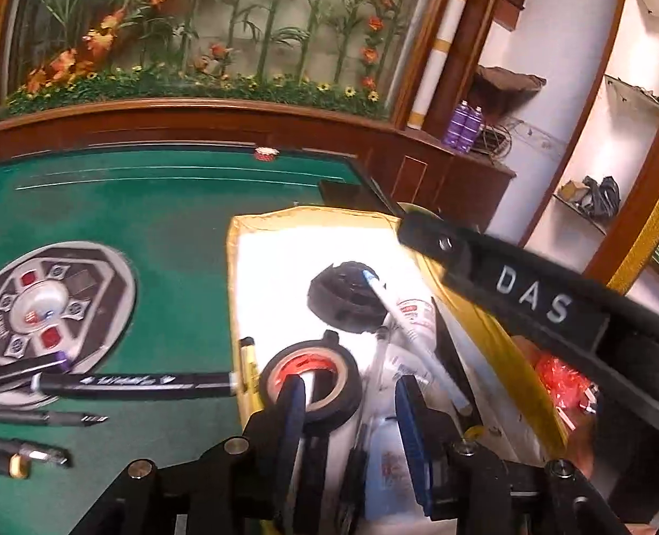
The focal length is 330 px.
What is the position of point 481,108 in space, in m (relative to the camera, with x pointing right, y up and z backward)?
(0.690, 0.761, -1.291)

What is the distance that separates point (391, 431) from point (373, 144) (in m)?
1.300

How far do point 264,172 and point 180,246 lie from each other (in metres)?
0.235

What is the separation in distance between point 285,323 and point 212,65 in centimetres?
118.7

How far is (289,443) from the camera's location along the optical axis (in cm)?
8.2

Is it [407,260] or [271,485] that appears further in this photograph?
[407,260]

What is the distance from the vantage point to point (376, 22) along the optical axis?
1.063m

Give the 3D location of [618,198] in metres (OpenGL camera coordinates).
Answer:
(0.971, 0.268, -0.782)

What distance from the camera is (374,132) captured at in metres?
1.267

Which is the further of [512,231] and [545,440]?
[512,231]

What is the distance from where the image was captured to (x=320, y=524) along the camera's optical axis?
12.6 cm

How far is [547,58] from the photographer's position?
107.3 cm

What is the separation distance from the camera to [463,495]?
5.7cm

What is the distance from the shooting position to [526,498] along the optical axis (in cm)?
5.3

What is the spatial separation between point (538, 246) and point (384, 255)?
1.055 metres

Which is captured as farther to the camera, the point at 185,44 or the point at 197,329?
the point at 185,44

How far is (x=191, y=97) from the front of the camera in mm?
1031

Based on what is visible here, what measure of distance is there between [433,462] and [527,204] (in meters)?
1.561

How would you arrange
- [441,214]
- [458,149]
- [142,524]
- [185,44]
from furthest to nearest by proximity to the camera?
[441,214] > [458,149] > [185,44] > [142,524]

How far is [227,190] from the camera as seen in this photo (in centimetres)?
42.0

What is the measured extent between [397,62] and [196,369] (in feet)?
4.608

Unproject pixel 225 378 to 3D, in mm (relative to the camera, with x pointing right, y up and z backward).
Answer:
(-65, -68, -188)

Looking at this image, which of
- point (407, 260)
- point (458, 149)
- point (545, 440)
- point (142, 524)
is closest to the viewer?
point (142, 524)
